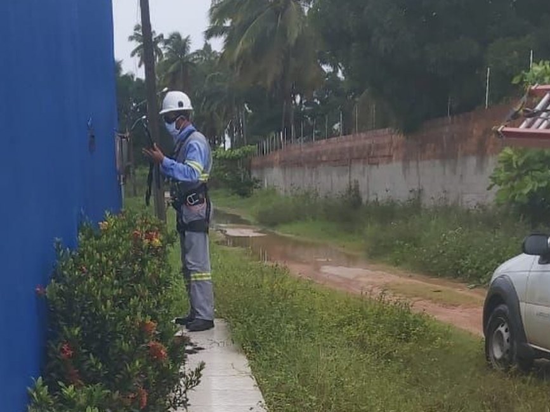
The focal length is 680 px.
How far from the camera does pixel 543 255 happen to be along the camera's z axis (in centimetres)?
467

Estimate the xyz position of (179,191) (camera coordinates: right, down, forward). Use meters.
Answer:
(-0.72, -0.11, 5.13)

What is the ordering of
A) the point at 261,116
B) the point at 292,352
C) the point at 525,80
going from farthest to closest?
the point at 261,116, the point at 525,80, the point at 292,352

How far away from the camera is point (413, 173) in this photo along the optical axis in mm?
17324

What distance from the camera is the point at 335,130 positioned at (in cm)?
3792

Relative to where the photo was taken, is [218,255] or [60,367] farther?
[218,255]

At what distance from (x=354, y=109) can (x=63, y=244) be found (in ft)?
81.2

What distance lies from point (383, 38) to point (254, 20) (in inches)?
649

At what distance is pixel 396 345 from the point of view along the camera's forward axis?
539 centimetres

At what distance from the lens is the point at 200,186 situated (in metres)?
5.11

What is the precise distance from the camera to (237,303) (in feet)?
18.4

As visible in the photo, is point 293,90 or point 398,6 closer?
point 398,6

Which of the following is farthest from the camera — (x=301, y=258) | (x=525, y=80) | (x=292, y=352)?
(x=301, y=258)

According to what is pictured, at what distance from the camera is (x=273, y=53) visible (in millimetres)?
30017

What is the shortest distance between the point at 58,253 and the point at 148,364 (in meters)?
0.65

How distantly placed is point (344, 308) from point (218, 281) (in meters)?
1.46

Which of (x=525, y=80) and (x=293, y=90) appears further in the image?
(x=293, y=90)

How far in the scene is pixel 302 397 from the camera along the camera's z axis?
3.70m

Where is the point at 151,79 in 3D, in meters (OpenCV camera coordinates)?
(-1.91, -1.96, 10.52)

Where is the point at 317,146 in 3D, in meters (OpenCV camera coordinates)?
(1.59, -2.23, 25.76)

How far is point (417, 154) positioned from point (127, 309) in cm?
1490

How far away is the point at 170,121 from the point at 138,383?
289 cm

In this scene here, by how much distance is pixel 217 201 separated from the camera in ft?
132
